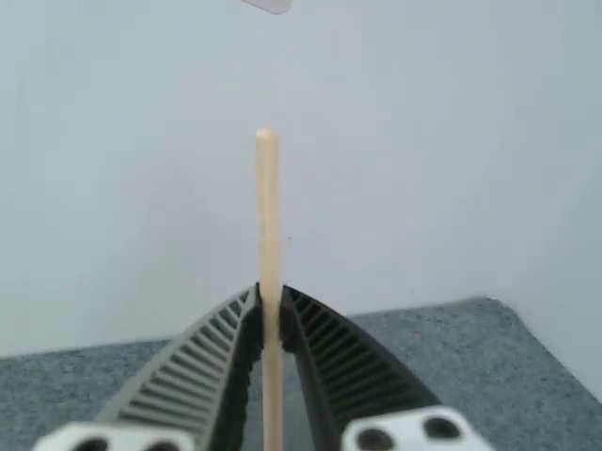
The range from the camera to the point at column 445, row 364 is 19 in.
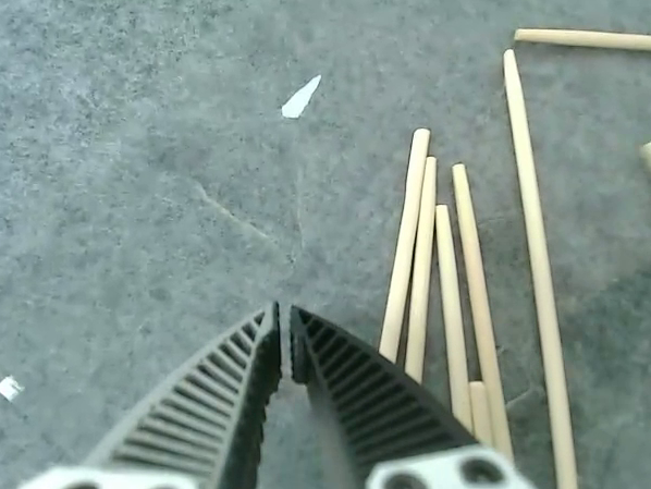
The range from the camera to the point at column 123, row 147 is 6 in.
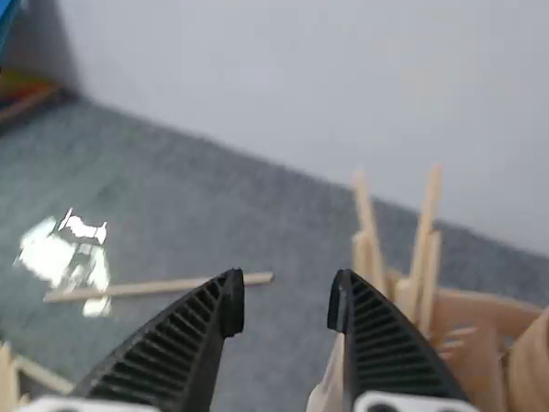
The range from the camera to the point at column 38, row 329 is 13 in.
